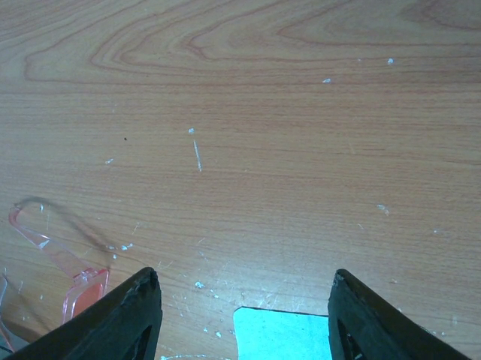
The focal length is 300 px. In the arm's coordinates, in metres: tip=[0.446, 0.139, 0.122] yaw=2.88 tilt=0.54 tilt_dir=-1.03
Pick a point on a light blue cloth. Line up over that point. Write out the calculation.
Light blue cloth: at (267, 334)
Where the gripper would land: (311, 209)
Error right in the image ≈ -0.031 m
Error up in the image ≈ -0.099 m
Image right, in the arm's axes = (cos(yaw), sin(yaw)) = (cos(2.88), sin(2.88)) = (-0.966, 0.259)
Image up, in the arm's axes = (-sin(yaw), cos(yaw)) = (-0.259, -0.966)
Move = error right × image right + error up × image up = -0.031 × (-0.966, 0.259) + (-0.099) × (-0.259, -0.966) = (0.056, 0.088) m
New position = tip + move = (0.446, 0.139) + (0.056, 0.088) = (0.502, 0.227) m
Length of the move = √(0.056² + 0.088²) = 0.104 m
Already lined up (within 0.02 m)? 0.104 ≥ 0.02, so no
